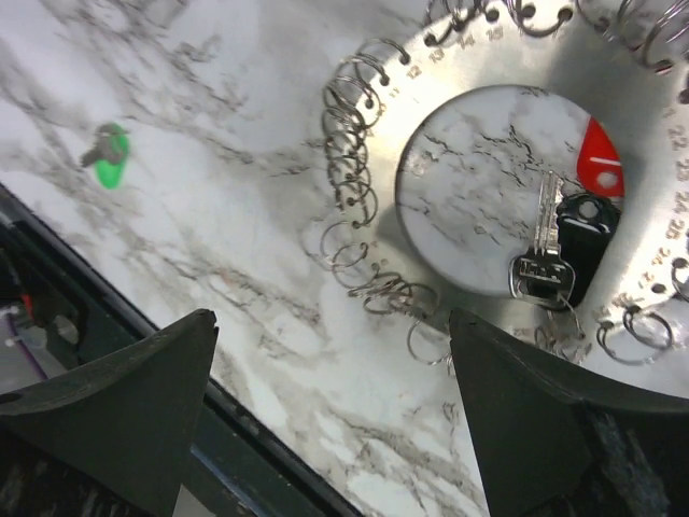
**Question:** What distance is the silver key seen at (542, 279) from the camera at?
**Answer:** 17.0 cm

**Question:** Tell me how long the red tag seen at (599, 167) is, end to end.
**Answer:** 2.4 cm

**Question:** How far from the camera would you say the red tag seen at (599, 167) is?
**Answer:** 14.9 cm

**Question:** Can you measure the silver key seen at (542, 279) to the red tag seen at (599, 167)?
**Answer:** 4.7 cm

